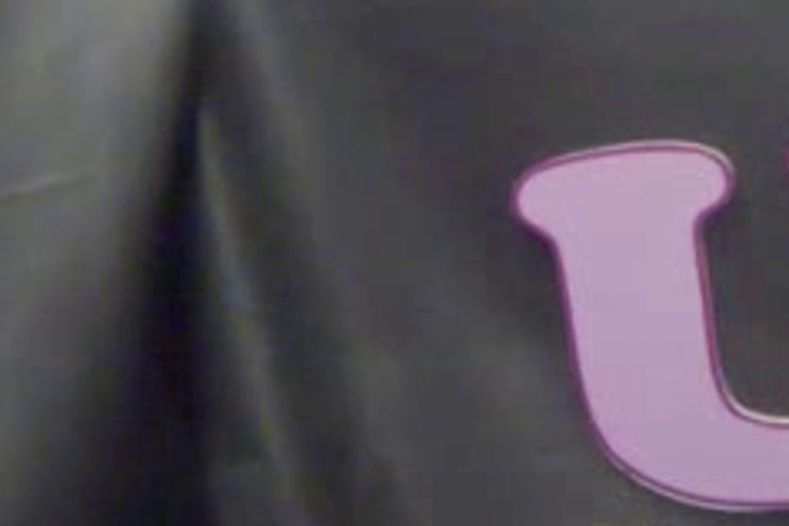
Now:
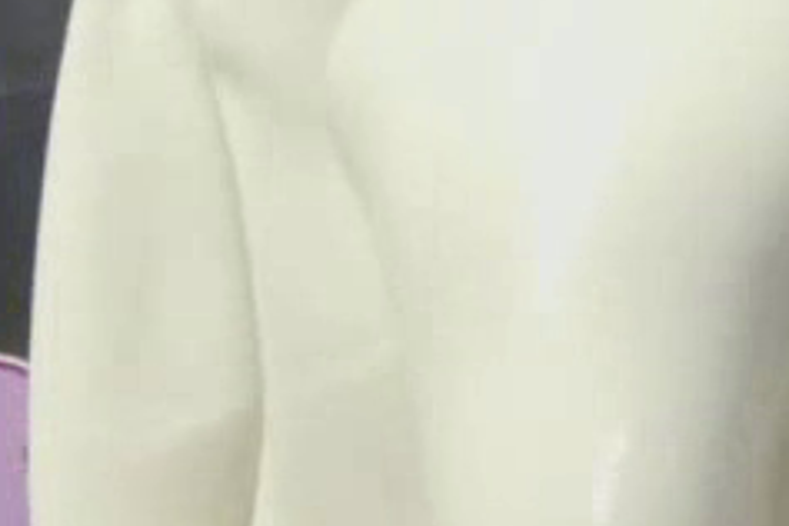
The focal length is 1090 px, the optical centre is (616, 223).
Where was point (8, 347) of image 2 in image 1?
[707, 138]
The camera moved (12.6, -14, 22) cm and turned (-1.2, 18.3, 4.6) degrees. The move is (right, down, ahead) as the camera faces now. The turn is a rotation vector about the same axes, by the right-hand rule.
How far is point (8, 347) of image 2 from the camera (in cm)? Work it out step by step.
Same point in image 1: (707, 138)
Lens distortion: too large to triangulate
Depth by eye ≈ 49.3 cm
